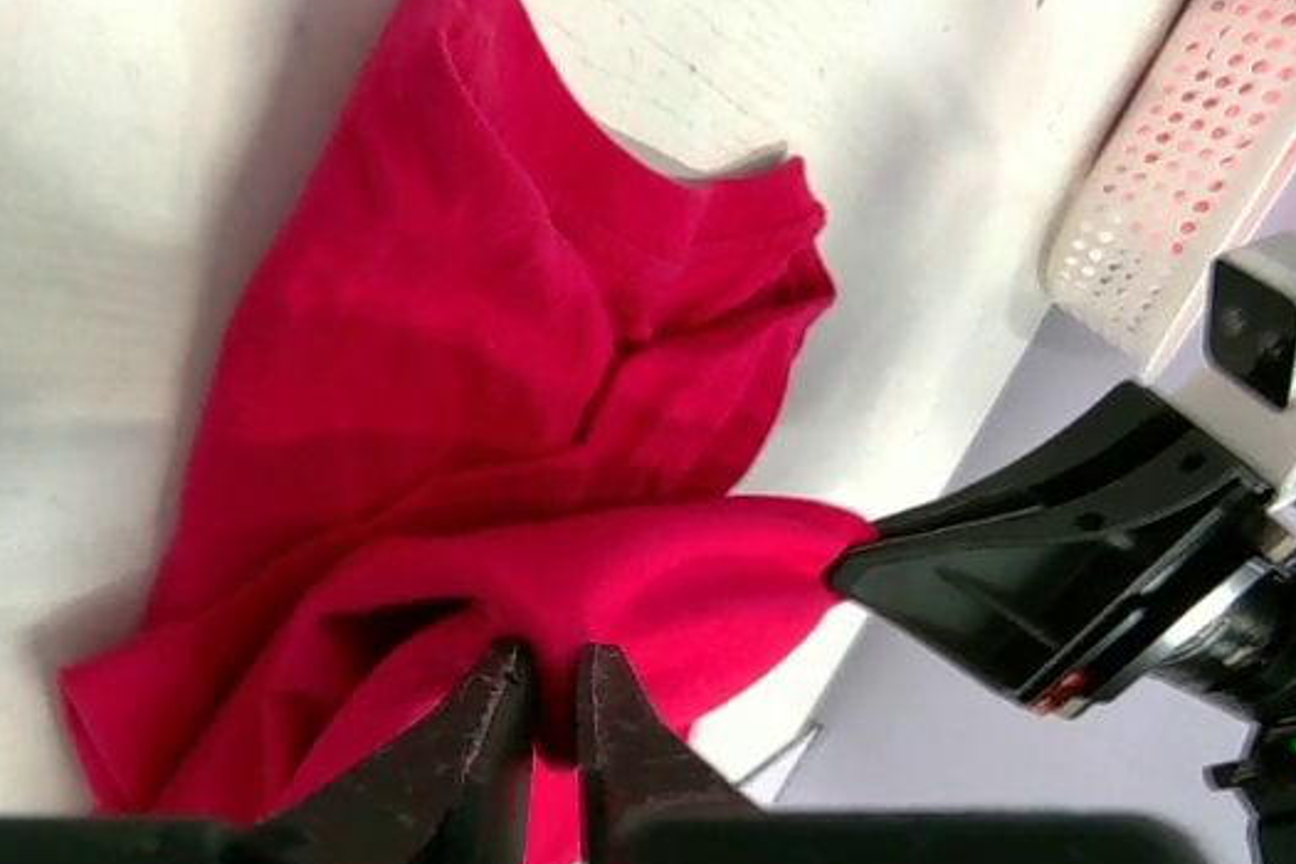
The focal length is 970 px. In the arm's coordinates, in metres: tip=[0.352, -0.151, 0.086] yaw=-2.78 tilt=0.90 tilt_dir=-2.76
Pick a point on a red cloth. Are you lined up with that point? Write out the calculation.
Red cloth: at (507, 354)
Going straight down, the gripper lands at: (505, 629)
Offset right in the picture ≈ 0.051 m
Offset up in the picture ≈ 0.000 m
Picture right, in the arm's axes = (cos(yaw), sin(yaw)) = (cos(-2.78), sin(-2.78)) = (-0.935, -0.354)
Picture up, in the arm's axes = (-sin(yaw), cos(yaw)) = (0.354, -0.935)
Move = offset right × picture right + offset up × picture up = 0.051 × (-0.935, -0.354) + 0.000 × (0.354, -0.935) = (-0.048, -0.018) m
Goal = tip + move = (0.352, -0.151) + (-0.048, -0.018) = (0.304, -0.169) m
Length of the move = √((-0.048)² + (-0.018)²) = 0.051 m
Lined up (within 0.02 m)? 0.051 ≥ 0.02, so no
